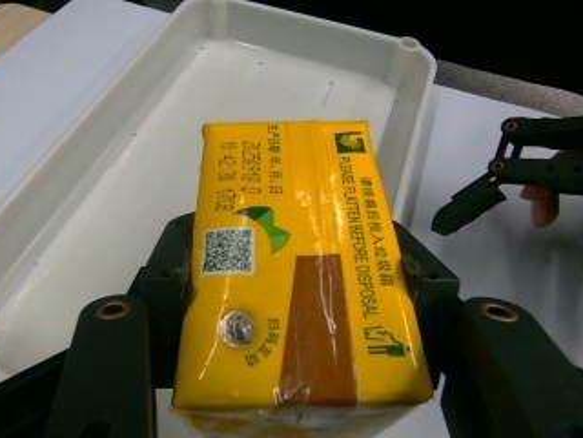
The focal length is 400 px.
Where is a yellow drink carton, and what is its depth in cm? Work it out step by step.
Pixel: (301, 274)
Endpoints: (194, 278), (405, 278)
Span in pixels = 405 - 194 = 211 px
Physical span ~ 4.2 cm
Distance = focal length * physical span / span in pixels = 400 * 4.2 / 211 = 8.0 cm
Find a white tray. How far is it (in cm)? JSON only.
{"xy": [88, 192], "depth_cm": 26.8}
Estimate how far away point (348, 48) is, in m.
0.32
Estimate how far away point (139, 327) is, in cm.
6.5
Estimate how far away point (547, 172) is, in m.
0.19
